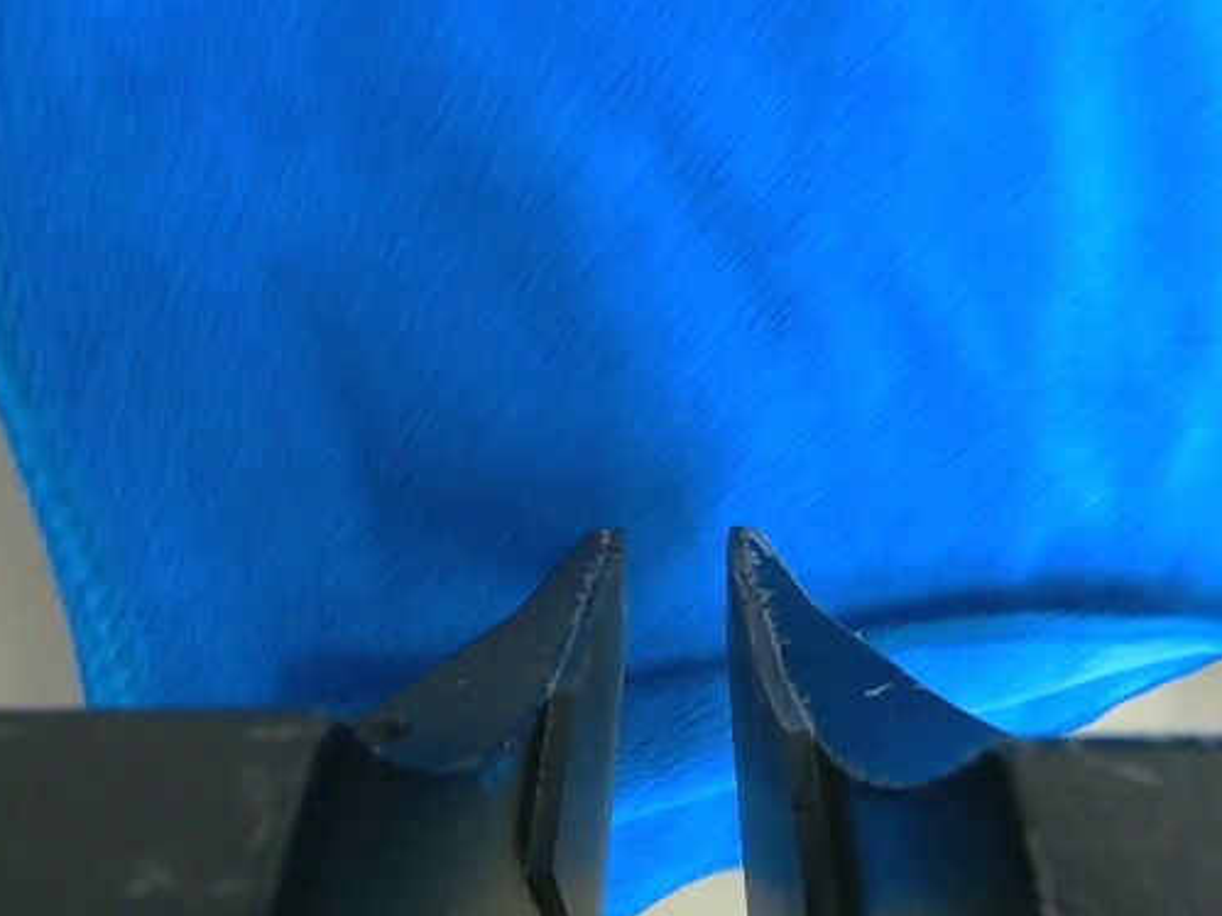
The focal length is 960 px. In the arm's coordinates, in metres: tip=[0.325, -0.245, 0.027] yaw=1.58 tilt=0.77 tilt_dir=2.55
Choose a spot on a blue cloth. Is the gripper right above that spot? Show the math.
Blue cloth: at (917, 209)
Spot straight below the gripper: (646, 535)
Gap right in the picture ≈ 0.050 m
Gap up in the picture ≈ 0.052 m
Picture right, in the arm's axes = (cos(yaw), sin(yaw)) = (cos(1.58), sin(1.58)) = (-0.009, 1.000)
Picture up, in the arm's axes = (-sin(yaw), cos(yaw)) = (-1.000, -0.009)
Move = gap right × picture right + gap up × picture up = 0.050 × (-0.009, 1.000) + 0.052 × (-1.000, -0.009) = (-0.052, 0.050) m
Target = tip + move = (0.325, -0.245) + (-0.052, 0.050) = (0.273, -0.195) m
Distance to move = √((-0.052)² + 0.050²) = 0.072 m
Lined up (within 0.02 m)? 0.072 ≥ 0.02, so no
